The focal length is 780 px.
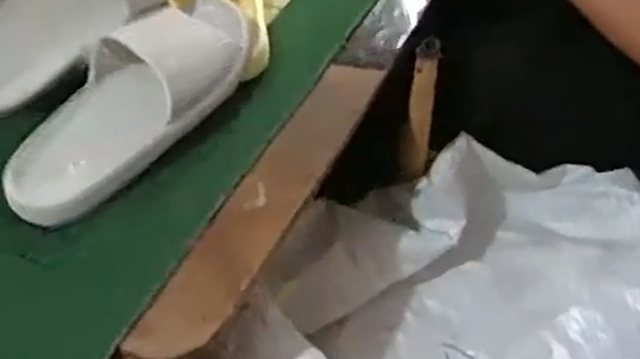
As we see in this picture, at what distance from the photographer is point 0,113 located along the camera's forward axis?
701 mm

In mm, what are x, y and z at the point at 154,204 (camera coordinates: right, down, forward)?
(-139, 21, 692)

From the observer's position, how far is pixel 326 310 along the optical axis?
0.808 m

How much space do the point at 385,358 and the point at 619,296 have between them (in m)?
0.280

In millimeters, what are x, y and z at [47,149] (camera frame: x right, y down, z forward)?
(-221, -26, 674)

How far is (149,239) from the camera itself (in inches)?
26.86

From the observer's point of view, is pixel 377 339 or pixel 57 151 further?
pixel 377 339

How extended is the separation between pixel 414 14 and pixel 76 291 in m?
0.454

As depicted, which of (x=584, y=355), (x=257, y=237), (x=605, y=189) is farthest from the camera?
(x=605, y=189)

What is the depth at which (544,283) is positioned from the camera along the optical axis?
34.79 inches

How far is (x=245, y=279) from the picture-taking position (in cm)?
61.5

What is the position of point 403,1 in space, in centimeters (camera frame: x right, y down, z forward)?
(9.2, -19.8, 85.5)

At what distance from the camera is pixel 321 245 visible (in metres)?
0.840

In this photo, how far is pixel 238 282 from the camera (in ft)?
2.011

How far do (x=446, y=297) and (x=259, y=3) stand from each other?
385 mm

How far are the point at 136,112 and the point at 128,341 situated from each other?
19.2 centimetres

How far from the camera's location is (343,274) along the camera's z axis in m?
0.826

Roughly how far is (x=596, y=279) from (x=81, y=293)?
553 mm

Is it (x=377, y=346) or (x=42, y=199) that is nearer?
(x=42, y=199)

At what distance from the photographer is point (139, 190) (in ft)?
2.257

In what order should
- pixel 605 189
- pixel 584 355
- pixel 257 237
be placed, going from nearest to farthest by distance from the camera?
pixel 257 237, pixel 584 355, pixel 605 189

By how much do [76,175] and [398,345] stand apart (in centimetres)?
37.7
